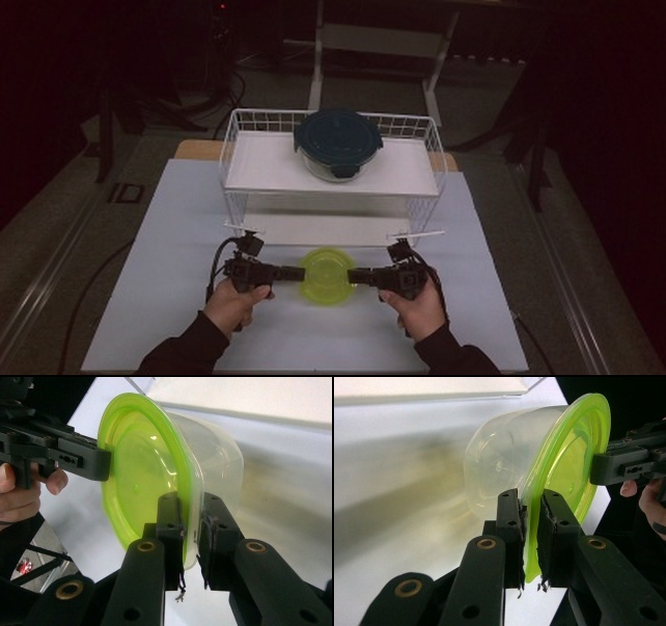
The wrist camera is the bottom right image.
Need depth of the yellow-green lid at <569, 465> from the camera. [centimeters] About 16.6cm from the camera.
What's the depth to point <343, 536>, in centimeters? Roughly 13.4cm.
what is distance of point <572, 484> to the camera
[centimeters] That's 17.4cm.
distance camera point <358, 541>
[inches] That's 5.4in.
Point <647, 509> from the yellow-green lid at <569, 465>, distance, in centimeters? The distance is about 12.6cm.
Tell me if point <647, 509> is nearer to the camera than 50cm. yes
